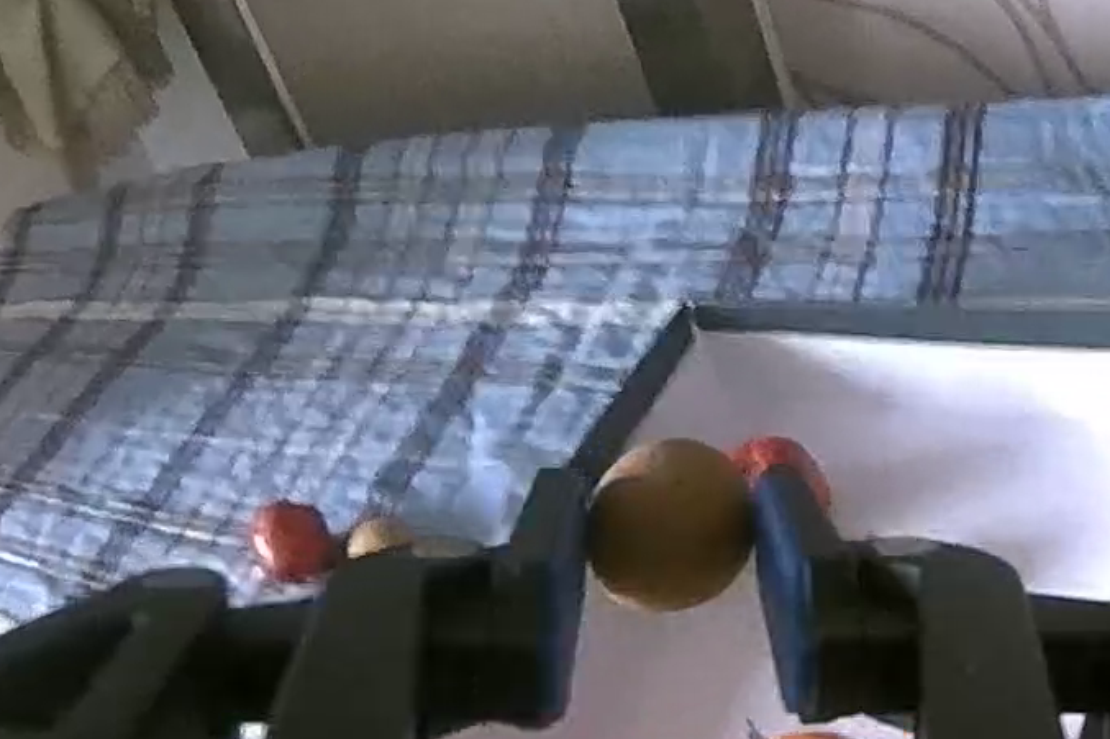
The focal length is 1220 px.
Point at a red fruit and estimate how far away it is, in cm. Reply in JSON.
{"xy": [291, 534], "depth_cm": 41.3}
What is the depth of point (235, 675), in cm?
8.3
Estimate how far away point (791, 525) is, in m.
0.113
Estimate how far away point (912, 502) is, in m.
0.365
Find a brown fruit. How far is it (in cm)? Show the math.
Pixel: (673, 505)
Edge pixels: (669, 439), (669, 610)
Size in pixels = 610 − 439 = 171 px
Physical size ≈ 2.0 cm
Depth = focal length × physical size / size in pixels = 1220 × 2.0 / 171 = 14.3 cm
